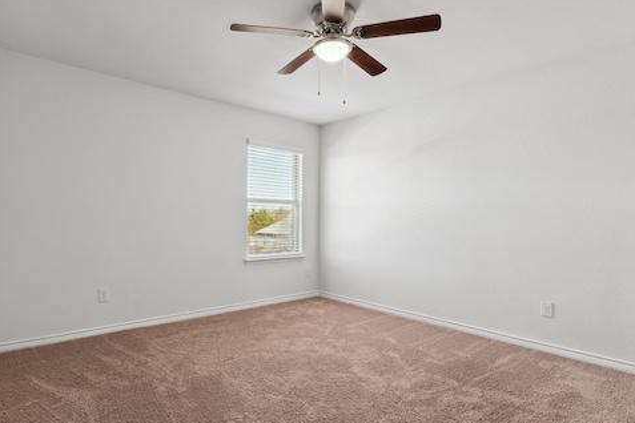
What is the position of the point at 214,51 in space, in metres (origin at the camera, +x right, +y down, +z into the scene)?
(-0.82, -1.27, 3.06)

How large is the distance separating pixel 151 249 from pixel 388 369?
2.49 m

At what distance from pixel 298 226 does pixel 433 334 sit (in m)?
2.22

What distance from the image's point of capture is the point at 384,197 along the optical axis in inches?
183

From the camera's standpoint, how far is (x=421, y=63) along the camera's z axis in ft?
11.0

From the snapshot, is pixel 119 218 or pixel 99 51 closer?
pixel 99 51

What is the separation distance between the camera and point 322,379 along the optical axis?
2.64m

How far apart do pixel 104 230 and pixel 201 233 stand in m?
0.99

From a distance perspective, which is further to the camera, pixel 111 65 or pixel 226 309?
pixel 226 309

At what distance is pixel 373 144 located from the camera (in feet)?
15.6

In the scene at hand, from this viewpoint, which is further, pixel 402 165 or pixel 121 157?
pixel 402 165

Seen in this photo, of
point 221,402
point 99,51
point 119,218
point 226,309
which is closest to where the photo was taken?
point 221,402

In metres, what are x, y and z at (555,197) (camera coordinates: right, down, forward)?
(1.96, -0.11, 3.35)

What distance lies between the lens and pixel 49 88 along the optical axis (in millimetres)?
3208

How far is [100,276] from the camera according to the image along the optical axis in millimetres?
3479

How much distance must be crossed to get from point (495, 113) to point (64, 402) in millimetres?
4019

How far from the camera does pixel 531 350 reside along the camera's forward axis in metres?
3.40

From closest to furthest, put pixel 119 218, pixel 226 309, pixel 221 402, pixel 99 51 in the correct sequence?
pixel 221 402, pixel 99 51, pixel 119 218, pixel 226 309

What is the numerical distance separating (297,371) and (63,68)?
320 cm

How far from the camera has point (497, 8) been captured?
2529 mm

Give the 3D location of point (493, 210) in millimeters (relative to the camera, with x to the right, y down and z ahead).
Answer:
(1620, -4, 3730)

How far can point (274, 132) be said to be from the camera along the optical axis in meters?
4.90

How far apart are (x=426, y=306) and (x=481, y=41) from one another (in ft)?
8.45
